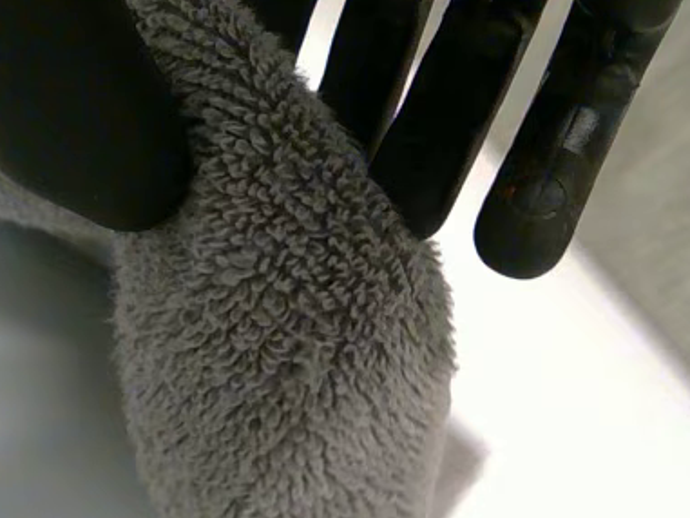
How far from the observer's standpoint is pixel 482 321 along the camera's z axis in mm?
390

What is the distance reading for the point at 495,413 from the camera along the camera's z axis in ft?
1.08

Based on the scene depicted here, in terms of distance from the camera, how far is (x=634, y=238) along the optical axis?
2.030 feet

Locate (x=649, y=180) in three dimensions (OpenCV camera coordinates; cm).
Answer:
(25.3, -6.6, 61.0)

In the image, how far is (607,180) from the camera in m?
0.63

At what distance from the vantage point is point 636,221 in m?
0.62

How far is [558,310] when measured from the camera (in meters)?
0.49

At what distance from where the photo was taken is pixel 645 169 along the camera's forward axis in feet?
2.00

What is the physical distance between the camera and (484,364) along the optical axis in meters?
0.36

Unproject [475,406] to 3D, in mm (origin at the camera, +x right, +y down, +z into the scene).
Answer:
(58, 66, 323)

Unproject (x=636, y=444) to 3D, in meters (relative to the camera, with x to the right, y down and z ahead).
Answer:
(0.168, 0.107, 0.422)

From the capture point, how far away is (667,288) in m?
0.61
